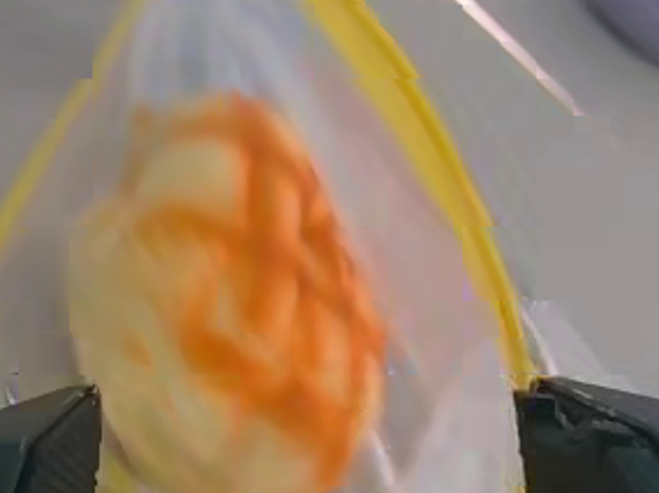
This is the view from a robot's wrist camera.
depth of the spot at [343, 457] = 17.2 centimeters
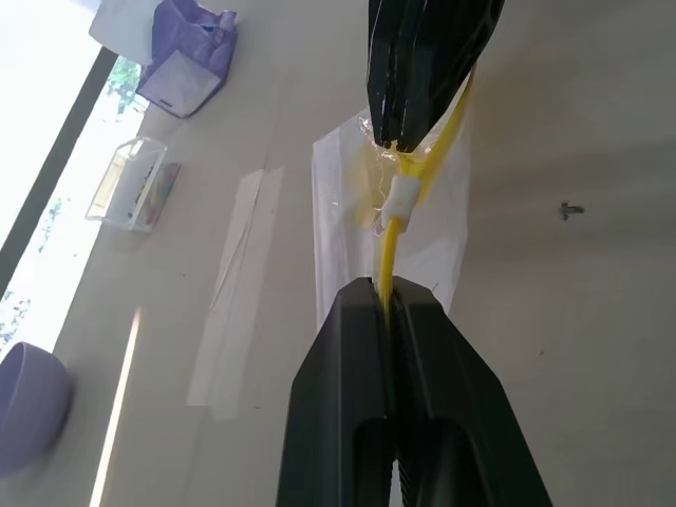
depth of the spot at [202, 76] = 47.2 centimeters
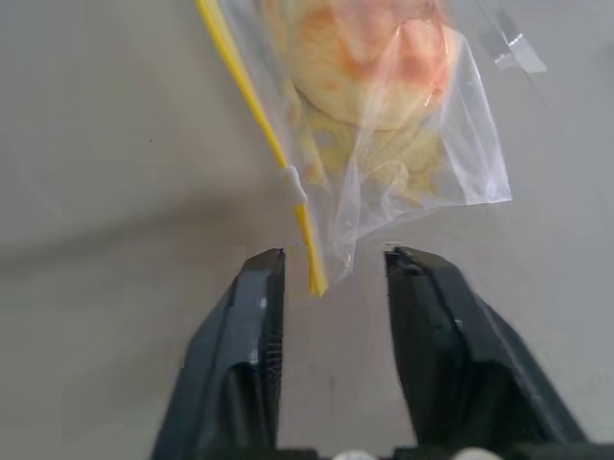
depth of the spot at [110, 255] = 10.2 centimeters
